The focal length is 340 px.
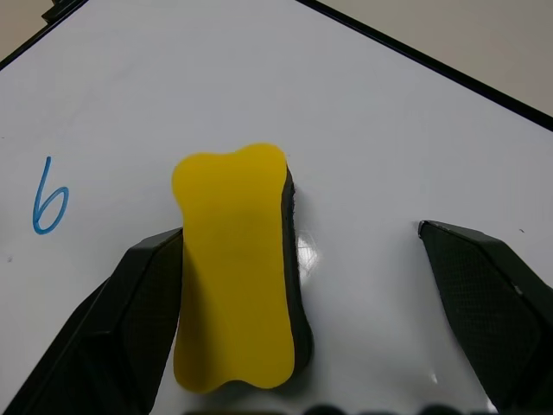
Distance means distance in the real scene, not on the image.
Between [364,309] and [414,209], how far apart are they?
0.037m

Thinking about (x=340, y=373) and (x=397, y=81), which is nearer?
(x=340, y=373)

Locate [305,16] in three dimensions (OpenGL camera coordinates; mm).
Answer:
(15, 86, -153)

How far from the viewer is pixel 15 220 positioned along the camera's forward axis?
13.7 cm

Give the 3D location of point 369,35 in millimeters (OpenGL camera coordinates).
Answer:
(41, 74, -144)

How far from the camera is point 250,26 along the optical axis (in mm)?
157

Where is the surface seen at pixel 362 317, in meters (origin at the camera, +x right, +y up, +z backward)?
(0.027, -0.033, -0.101)

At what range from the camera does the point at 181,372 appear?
0.088m

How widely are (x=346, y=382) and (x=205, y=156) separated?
0.257 ft

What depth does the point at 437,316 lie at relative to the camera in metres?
0.098

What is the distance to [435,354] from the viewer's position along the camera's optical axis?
94 mm

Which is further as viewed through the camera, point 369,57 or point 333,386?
point 369,57

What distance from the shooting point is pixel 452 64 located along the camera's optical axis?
0.431 feet

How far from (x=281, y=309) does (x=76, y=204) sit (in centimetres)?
9.8

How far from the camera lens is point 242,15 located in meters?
0.160

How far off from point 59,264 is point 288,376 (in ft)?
0.318

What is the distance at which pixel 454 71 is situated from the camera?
0.426ft

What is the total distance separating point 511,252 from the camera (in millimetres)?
71

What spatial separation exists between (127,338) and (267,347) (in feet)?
0.116

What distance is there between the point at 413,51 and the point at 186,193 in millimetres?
108
